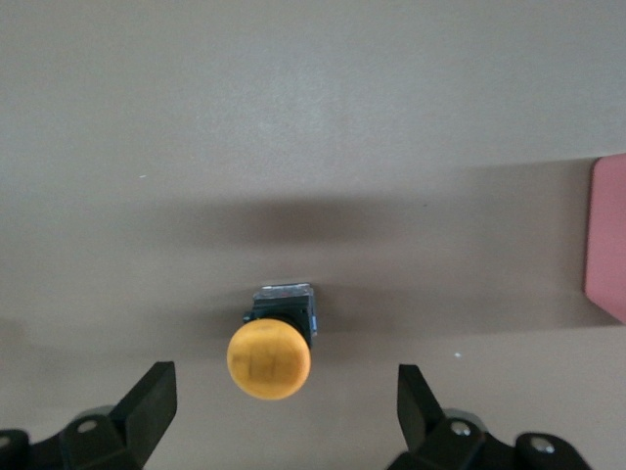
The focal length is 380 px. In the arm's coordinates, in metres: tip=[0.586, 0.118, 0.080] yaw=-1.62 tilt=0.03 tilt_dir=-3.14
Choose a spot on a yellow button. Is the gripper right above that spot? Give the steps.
Yellow button: at (269, 358)
Where the gripper would land: (291, 368)
Offset right in the picture ~ -0.010 m
Offset up in the picture ~ 0.005 m
Picture right, in the arm's axes = (cos(yaw), sin(yaw)) = (cos(-1.62), sin(-1.62)) = (-0.049, -0.999)
Picture up, in the arm's axes = (-sin(yaw), cos(yaw)) = (0.999, -0.049)
Move = offset right * picture right + offset up * picture up = -0.010 * (-0.049, -0.999) + 0.005 * (0.999, -0.049) = (0.005, 0.010) m
Goal = tip + move = (0.586, 0.118) + (0.005, 0.010) = (0.591, 0.128) m
Length of the move = sqrt(0.005**2 + 0.010**2) = 0.011 m
Lined up (within 0.02 m)? 0.011 < 0.02, so yes
